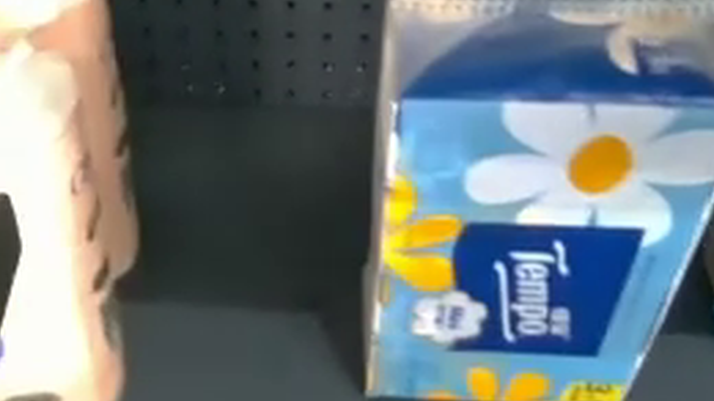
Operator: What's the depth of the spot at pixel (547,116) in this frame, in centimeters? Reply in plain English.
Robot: Somewhere near 34.5 cm.
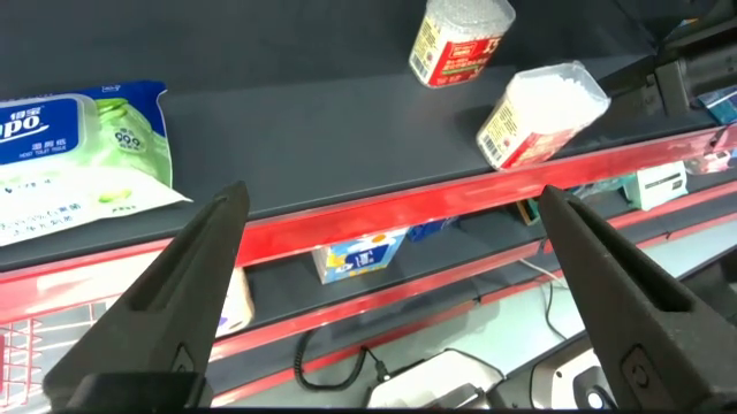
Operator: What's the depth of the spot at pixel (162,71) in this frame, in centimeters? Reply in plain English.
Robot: Somewhere near 36.4 cm.
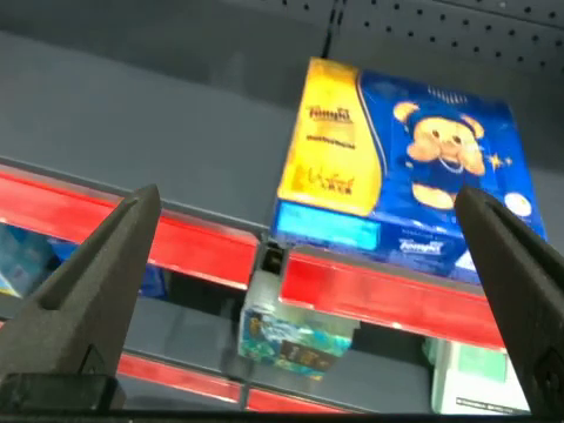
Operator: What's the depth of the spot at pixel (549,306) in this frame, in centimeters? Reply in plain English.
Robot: Somewhere near 8.1 cm.
